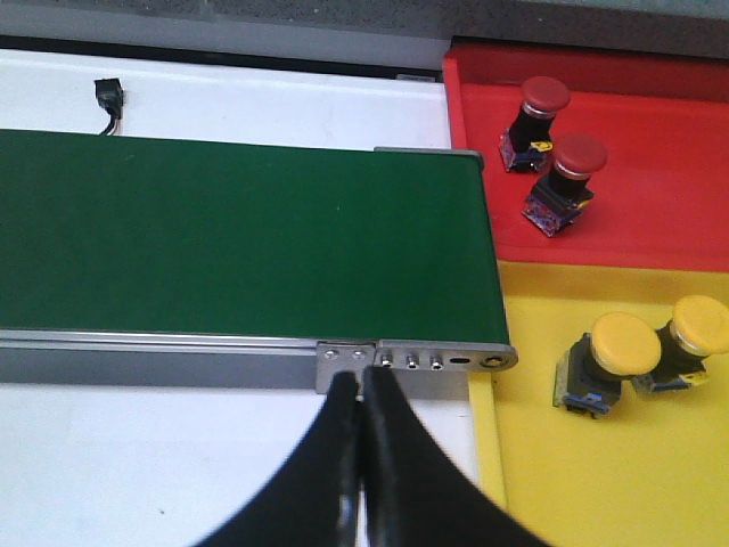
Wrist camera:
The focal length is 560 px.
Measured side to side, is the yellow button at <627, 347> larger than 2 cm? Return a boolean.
true
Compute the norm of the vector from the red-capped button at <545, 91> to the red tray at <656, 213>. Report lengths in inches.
5.6 in
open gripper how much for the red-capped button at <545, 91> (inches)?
1.4 in
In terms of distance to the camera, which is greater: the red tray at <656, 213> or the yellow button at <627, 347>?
the red tray
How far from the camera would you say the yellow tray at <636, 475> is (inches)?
13.5 in
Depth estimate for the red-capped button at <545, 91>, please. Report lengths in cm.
43.4 cm
